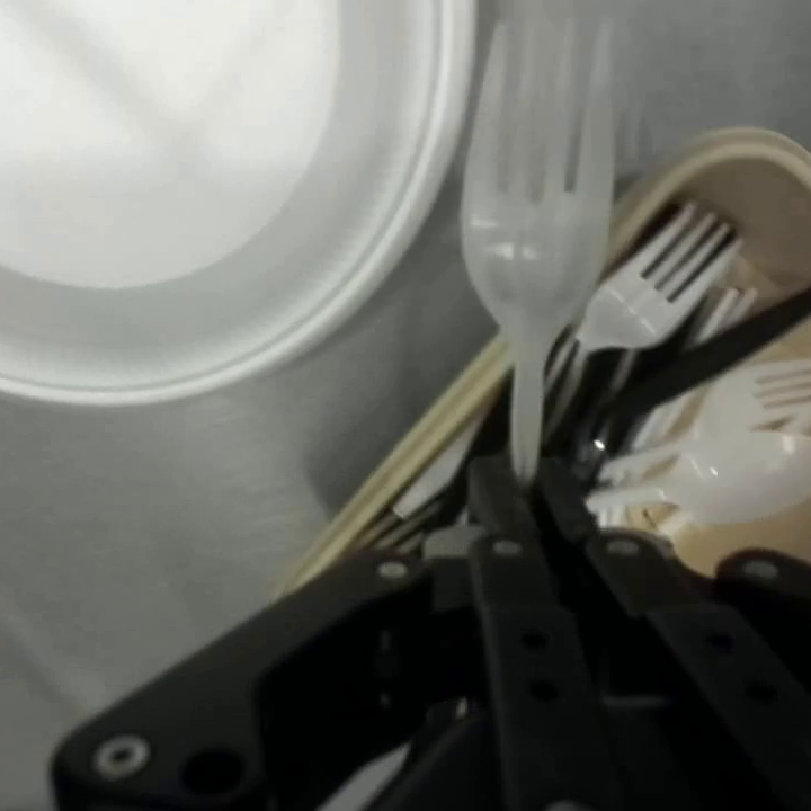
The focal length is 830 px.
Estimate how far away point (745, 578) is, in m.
0.118
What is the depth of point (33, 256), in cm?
26.8
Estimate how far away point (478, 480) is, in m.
0.159
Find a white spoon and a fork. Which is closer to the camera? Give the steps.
White spoon: at (745, 474), depth ≈ 28.3 cm
Fork: at (534, 198), depth ≈ 15.5 cm
Comparison: 15.5 < 28.3
Closer: fork
